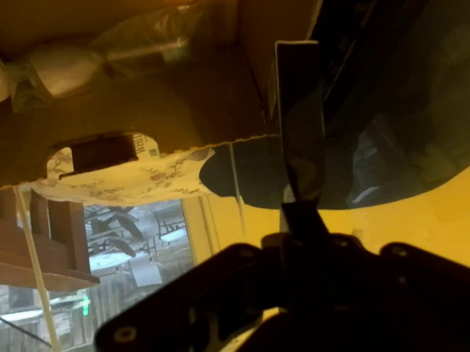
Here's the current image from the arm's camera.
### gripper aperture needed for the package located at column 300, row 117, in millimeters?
20 millimeters

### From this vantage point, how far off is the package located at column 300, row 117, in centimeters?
16.5 centimeters

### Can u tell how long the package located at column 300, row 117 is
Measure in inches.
2.9 inches

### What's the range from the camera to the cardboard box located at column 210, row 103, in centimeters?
30.9 centimeters

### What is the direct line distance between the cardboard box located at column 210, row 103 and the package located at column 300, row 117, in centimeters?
15.8 centimeters

